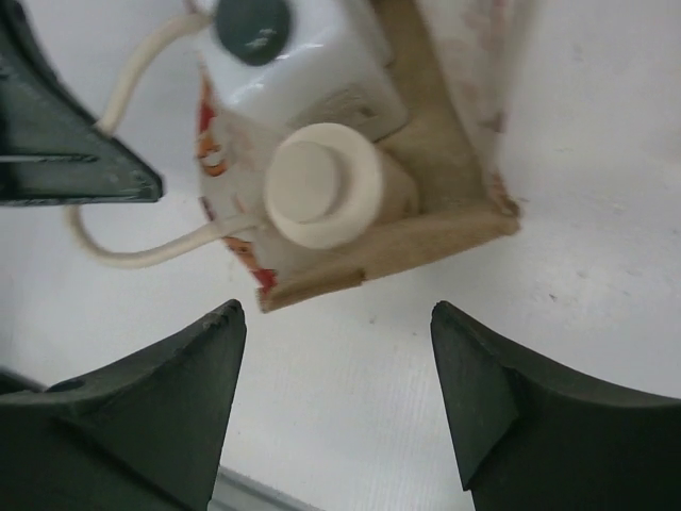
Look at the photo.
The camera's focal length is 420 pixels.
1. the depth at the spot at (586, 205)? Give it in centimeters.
29.4 centimeters from the camera.
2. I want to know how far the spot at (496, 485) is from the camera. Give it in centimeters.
Roughly 8.8 centimeters from the viewpoint.
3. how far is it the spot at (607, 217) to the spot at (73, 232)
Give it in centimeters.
Just about 34.3 centimeters.
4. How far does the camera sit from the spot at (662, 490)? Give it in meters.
Roughly 0.048 meters.
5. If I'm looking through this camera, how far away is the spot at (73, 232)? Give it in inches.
About 9.0 inches from the camera.
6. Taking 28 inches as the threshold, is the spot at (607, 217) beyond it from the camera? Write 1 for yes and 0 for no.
0
